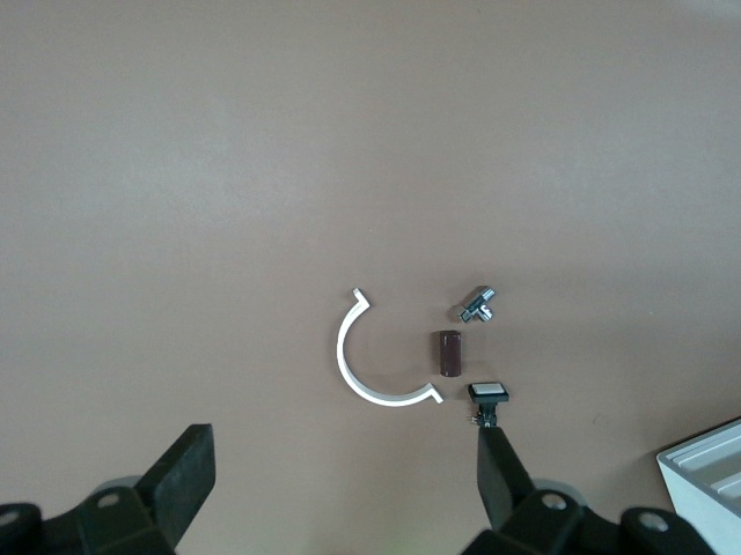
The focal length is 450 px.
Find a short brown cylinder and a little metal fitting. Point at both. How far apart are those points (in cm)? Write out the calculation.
Short brown cylinder: pixel (448, 338), depth ≈ 62.9 cm
Little metal fitting: pixel (475, 306), depth ≈ 62.2 cm
Gap across the image ≈ 5.7 cm
Depth gap = 62.9 - 62.2 = 0.7 cm
Distance = sqrt(gap across the image^2 + depth gap^2) = sqrt(5.7^2 + 0.7^2) = 5.7 cm
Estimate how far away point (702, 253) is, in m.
0.645
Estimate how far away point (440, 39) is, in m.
0.587
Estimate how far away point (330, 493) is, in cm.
67.0
